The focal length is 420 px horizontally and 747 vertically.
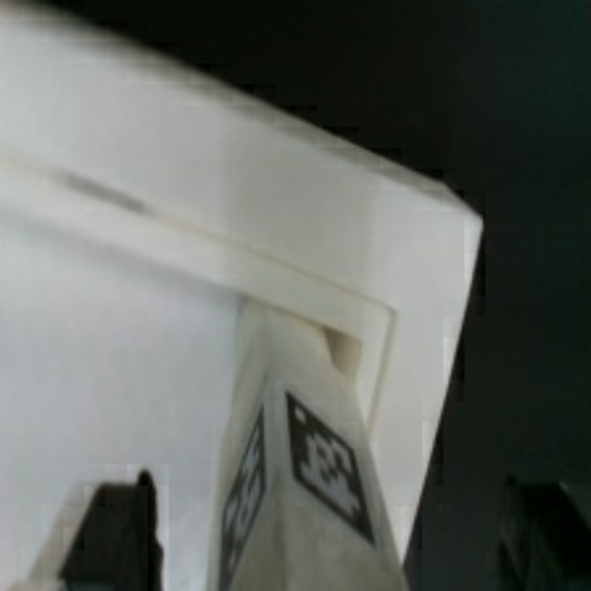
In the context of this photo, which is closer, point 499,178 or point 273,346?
point 273,346

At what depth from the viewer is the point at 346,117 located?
5.43 inches

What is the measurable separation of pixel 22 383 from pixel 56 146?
0.207 feet

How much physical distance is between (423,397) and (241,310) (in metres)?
0.063

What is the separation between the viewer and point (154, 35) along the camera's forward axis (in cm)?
12.7

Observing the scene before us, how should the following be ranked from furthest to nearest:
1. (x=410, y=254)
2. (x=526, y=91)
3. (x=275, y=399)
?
(x=526, y=91)
(x=410, y=254)
(x=275, y=399)

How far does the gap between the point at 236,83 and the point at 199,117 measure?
28 mm

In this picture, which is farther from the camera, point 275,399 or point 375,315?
point 375,315

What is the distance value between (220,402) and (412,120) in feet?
0.287

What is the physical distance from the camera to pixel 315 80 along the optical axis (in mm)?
134

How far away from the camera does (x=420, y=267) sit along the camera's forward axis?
0.120 m

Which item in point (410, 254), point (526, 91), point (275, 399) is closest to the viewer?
point (275, 399)

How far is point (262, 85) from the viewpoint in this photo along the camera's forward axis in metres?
0.133

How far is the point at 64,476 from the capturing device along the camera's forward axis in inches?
5.93

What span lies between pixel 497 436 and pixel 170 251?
134mm

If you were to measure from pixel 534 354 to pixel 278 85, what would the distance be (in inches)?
4.51

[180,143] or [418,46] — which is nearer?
[180,143]

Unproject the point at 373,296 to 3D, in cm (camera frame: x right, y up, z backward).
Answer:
(2.1, -0.1, -12.1)

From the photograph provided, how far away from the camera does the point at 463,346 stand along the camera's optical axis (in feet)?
0.522

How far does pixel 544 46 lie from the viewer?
141 mm

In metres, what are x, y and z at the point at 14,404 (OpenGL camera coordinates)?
(-0.098, -0.022, -0.143)

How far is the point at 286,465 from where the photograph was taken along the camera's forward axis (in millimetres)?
85

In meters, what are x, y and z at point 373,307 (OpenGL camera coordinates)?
(0.021, -0.003, -0.121)
